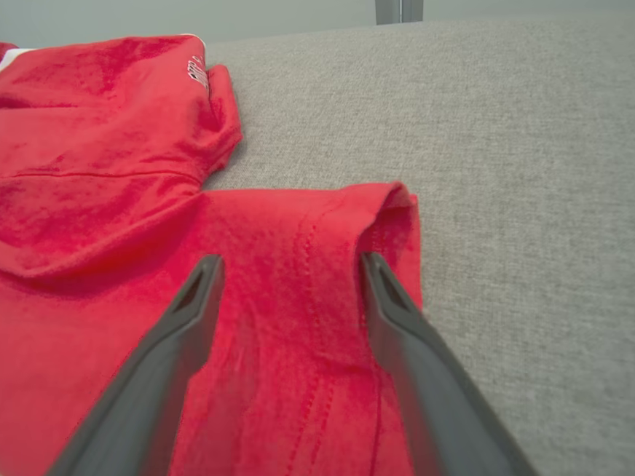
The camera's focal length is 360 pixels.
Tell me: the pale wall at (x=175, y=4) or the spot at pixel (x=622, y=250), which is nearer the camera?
The spot at pixel (x=622, y=250) sits closer.
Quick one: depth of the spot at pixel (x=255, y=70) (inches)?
Depth: 10.2 inches.
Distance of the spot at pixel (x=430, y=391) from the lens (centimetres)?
It's about 7.2 centimetres away.
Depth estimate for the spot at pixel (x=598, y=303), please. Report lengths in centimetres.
11.1 centimetres, roughly.
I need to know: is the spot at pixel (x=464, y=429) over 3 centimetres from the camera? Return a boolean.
True
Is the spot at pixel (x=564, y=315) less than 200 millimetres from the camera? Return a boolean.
True
